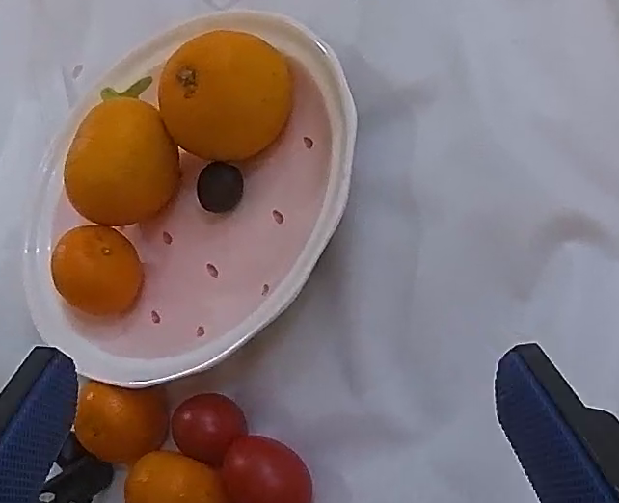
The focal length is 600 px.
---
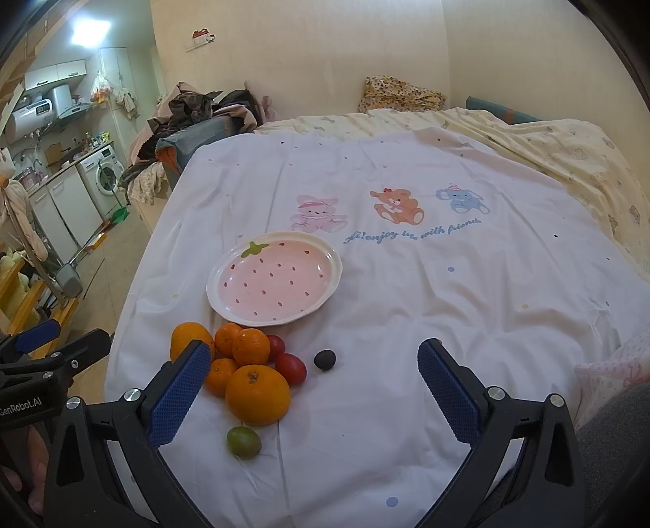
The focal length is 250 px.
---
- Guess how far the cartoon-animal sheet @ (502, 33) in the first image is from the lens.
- 9.0 in
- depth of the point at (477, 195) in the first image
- 8.5 in
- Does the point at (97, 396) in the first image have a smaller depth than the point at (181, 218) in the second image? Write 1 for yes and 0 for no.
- 1
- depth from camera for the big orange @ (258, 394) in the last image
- 7.7 in
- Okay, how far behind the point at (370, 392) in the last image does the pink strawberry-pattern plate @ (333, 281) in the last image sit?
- 4.7 in
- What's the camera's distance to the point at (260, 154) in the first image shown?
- 11.1 in
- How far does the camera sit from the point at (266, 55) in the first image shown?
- 10.1 in
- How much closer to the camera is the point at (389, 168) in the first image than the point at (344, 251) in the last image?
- 6.3 in
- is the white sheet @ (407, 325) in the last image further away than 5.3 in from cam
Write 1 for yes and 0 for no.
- 1
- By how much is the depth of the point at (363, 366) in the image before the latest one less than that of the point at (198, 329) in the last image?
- 1.5 in
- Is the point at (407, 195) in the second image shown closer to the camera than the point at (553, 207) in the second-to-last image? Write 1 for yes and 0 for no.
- 0
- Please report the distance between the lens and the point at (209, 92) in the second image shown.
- 50.5 in
